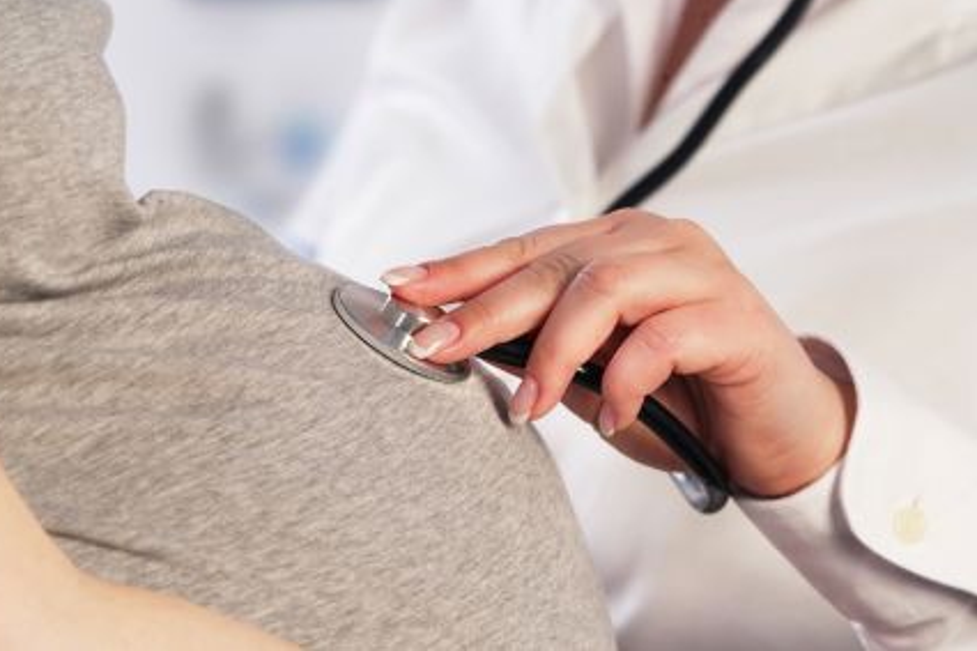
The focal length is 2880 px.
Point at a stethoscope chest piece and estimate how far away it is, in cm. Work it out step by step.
Pixel: (391, 330)
Opposite edges: (334, 290), (463, 380)
Apparent span = sqrt((463 - 334)^2 + (380 - 290)^2) = 157 px
True span: about 4.4 cm
Distance from the camera = focal length * true span / apparent span = 2880 * 4.4 / 157 = 80.7 cm
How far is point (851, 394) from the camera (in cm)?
90.8
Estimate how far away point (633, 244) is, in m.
0.849
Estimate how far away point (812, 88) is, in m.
1.172
